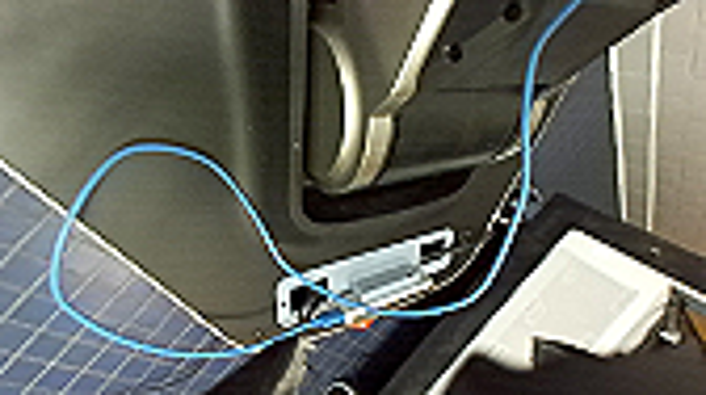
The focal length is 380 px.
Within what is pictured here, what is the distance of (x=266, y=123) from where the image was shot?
0.869 ft

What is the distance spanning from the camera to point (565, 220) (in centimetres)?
93.8

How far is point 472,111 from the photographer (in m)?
0.254

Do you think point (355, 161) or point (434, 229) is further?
point (434, 229)

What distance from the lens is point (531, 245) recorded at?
948mm

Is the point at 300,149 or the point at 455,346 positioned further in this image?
the point at 455,346

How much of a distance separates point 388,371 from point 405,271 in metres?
0.901

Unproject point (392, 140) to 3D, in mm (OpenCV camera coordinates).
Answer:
(28, -41, 233)

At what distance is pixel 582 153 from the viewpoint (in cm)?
131.1

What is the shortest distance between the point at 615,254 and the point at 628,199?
1.071 m

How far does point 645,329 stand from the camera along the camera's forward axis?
2.708 ft

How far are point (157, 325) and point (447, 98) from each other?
66.1 centimetres

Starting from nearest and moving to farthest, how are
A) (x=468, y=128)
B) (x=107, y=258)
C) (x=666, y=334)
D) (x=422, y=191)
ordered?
(x=468, y=128), (x=422, y=191), (x=107, y=258), (x=666, y=334)

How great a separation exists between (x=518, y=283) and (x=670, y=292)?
0.301 meters

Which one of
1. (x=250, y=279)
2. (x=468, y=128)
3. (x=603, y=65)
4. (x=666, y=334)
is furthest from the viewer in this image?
(x=603, y=65)

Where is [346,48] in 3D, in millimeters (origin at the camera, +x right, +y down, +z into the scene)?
(-1, -92, 218)

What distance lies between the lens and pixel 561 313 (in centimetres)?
84.3

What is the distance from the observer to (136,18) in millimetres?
219

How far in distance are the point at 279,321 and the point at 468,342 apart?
27.30 inches

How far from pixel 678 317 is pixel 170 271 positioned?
1079 mm

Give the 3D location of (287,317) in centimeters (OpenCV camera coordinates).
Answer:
(-5.6, 10.2, 35.2)

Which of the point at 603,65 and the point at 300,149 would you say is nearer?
the point at 300,149

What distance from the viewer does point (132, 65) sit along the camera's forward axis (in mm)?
225
